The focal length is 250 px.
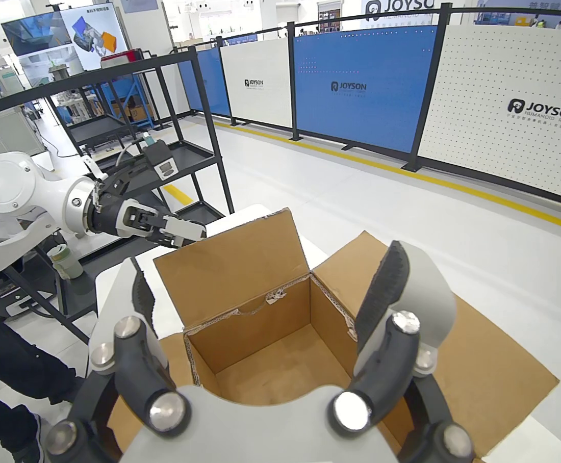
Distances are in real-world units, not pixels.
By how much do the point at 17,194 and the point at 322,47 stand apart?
258.8 cm

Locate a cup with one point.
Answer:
[66, 263]

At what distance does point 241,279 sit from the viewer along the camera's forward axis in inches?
16.24

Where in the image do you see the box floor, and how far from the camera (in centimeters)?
[279,366], 47.4 centimeters

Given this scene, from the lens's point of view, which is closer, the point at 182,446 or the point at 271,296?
the point at 182,446

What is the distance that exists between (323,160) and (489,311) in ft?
6.01

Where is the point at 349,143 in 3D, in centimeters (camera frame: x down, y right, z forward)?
(-86.8, 69.8, 254.9)

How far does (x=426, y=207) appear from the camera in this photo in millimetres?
1791

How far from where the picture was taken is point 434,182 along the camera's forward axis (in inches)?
79.60

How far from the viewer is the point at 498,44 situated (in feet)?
4.67

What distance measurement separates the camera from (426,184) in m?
2.01

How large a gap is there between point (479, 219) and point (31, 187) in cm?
212.2

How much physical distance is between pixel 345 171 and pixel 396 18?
1.21 metres

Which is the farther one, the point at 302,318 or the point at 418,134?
the point at 418,134

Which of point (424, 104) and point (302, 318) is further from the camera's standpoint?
point (424, 104)

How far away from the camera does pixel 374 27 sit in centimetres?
192.8

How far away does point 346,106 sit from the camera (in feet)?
7.72

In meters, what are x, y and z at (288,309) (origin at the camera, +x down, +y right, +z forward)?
(0.153, 0.014, 0.468)

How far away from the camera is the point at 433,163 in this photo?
6.905 feet

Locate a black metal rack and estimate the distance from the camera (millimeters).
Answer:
(190, 159), 963 millimeters
